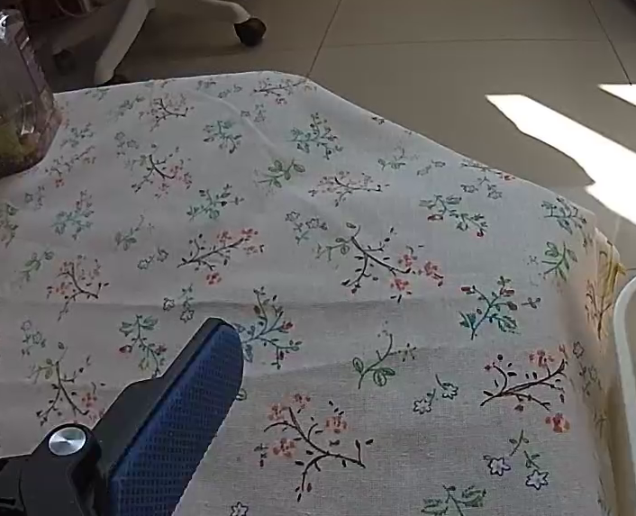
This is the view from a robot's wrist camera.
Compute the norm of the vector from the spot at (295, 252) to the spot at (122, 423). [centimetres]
About 26.3 centimetres
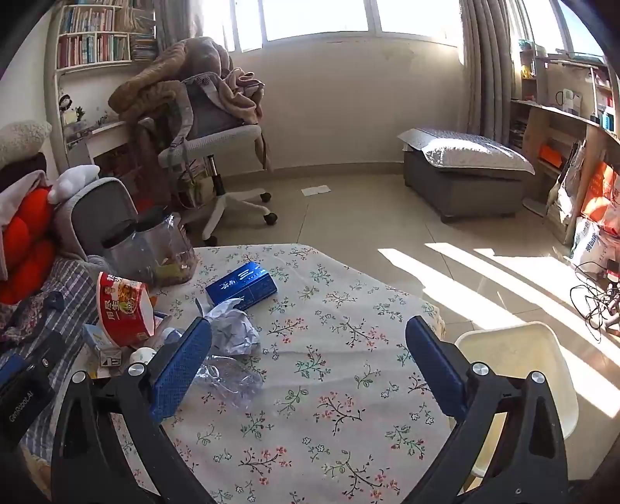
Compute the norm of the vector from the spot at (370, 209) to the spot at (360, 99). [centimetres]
About 83.2 centimetres
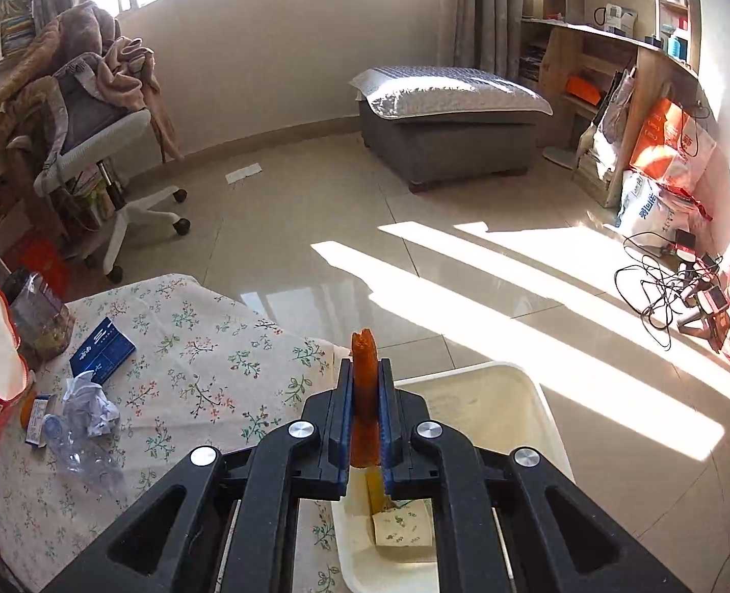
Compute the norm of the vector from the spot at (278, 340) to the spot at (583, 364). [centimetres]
About 60.4 centimetres
